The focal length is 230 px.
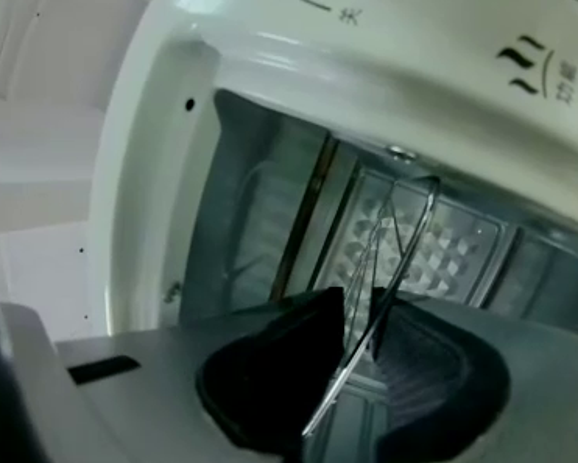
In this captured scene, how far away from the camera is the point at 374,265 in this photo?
0.950 ft

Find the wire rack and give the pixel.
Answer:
(382, 284)

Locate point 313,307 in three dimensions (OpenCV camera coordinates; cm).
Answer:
(1.0, 3.3, 10.2)

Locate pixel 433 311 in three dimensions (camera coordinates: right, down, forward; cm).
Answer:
(5.4, 3.4, 8.1)

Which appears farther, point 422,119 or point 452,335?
point 452,335

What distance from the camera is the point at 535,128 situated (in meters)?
0.021

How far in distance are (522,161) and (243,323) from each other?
3.56 inches

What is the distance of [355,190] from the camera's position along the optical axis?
0.275 m

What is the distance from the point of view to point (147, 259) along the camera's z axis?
0.063m

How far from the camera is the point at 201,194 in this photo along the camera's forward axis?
6.2cm

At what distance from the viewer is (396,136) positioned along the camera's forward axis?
36 millimetres

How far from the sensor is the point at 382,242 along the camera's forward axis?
279 mm

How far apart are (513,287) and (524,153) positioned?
28.4cm

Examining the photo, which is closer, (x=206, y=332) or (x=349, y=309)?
(x=206, y=332)

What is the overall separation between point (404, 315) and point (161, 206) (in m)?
0.088

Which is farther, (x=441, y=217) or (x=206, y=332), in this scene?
(x=441, y=217)

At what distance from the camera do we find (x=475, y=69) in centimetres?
2.1

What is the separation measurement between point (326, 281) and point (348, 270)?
33mm
